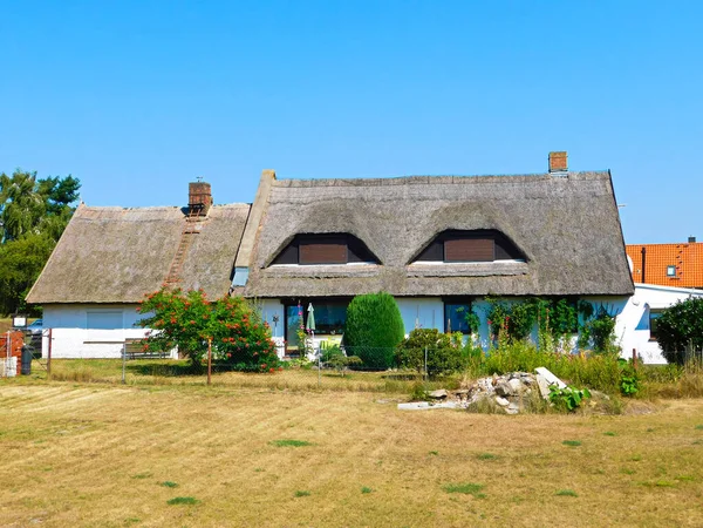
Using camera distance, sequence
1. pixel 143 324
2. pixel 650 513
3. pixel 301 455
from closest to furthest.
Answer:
pixel 650 513
pixel 301 455
pixel 143 324

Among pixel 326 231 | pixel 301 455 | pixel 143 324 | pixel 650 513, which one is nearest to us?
pixel 650 513

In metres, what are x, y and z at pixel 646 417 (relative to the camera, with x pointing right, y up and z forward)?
(5.39, -2.80, 15.45)

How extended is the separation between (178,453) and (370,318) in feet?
43.3

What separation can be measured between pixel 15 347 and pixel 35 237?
2396cm

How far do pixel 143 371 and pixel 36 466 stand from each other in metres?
12.5

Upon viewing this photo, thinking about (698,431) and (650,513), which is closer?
(650,513)

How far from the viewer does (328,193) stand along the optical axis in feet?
102

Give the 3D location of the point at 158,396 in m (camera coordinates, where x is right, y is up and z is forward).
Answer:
(-4.16, -2.84, 18.22)

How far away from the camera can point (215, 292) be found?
28.2 meters

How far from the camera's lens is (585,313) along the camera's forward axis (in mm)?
26547

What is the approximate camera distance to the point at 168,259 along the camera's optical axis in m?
30.1

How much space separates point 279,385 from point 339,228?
31.2 ft

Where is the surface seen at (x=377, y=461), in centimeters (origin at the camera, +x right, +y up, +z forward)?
(36, -268, 1148)

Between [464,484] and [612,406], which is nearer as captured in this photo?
[464,484]

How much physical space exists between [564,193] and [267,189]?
10845mm

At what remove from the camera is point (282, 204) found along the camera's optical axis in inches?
1217

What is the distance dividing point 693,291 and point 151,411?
60.8 feet

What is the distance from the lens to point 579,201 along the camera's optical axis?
2956cm

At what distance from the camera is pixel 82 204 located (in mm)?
33594

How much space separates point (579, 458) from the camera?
11508 mm

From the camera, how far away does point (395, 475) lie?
10547 mm

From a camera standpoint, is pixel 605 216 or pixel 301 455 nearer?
pixel 301 455
